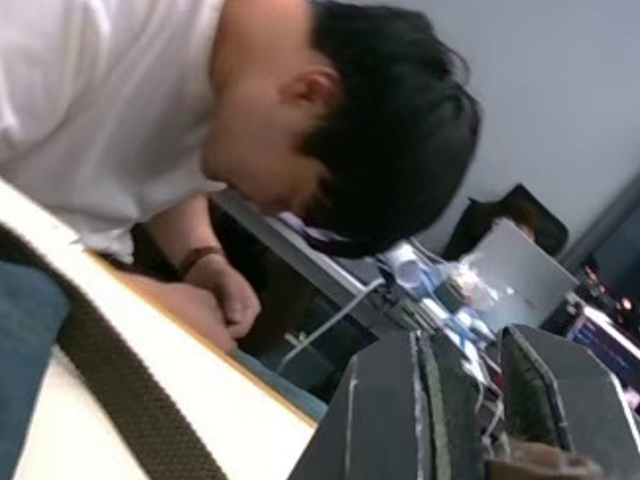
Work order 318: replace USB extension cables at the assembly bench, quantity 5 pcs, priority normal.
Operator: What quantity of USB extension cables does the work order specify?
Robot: 5 pcs
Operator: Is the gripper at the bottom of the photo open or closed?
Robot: The gripper is slightly open, with a narrow gap visible between its jaws.
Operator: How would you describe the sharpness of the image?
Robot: Soft and somewhat blurry
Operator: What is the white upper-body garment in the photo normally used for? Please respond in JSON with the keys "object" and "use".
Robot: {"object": "t-shirt", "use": "clothing worn on the upper body"}
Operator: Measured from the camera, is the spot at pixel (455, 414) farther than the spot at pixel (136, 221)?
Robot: nope
